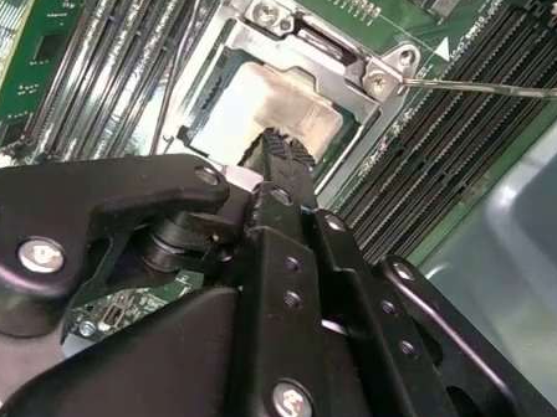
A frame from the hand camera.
How far back from the lens is the point at 82,318, in millimeters? -> 231
Based on this photo, what's the distance between the point at 384,251 and the point at 144,369, in millimeters? -> 164
Depth estimate for the point at 320,349, please. (Unit: millimeters) -> 76
Can you measure the point at 82,318 to the point at 351,195, in millimeters? -> 139
Report the depth value at the point at 384,251. (Unit: millimeters) -> 215
The point at 31,231 is how far from the camera, in millimeters? -> 69
In the actual world, the point at 271,5 is how far from the point at 31,231, in millimeters? -> 121
